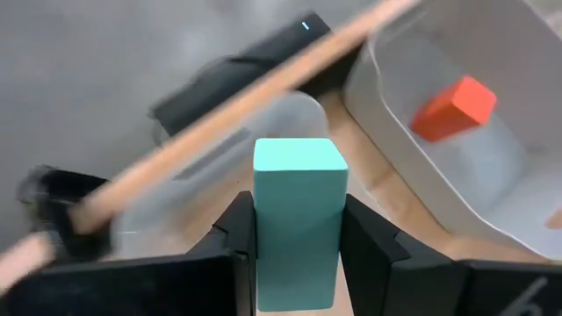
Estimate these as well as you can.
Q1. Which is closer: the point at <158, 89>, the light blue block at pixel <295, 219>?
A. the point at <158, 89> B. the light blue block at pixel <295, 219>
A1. B.

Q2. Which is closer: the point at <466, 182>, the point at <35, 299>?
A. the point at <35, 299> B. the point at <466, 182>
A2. A.

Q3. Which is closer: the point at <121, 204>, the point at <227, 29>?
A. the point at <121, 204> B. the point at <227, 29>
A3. A.

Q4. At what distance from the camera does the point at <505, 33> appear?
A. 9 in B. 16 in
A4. A.

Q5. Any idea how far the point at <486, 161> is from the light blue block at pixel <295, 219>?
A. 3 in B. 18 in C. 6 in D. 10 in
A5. D.

